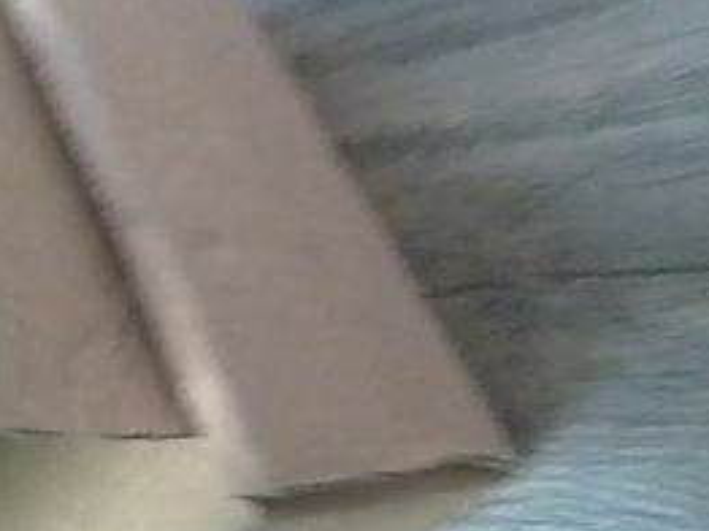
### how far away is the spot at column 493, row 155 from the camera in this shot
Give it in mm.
152

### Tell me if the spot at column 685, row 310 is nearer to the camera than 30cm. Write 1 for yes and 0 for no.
1

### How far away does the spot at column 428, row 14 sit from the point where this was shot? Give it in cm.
16.1

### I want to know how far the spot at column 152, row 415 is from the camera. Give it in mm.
103

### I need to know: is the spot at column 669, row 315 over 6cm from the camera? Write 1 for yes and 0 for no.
1

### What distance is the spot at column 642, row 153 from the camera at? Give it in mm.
138

